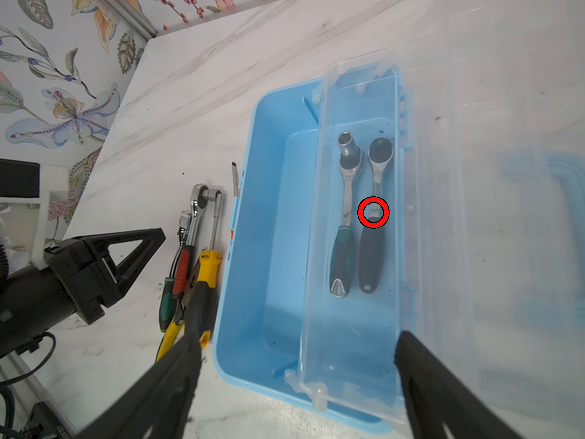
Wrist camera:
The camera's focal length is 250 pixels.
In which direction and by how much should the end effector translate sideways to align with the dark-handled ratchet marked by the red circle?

right by 78 millimeters

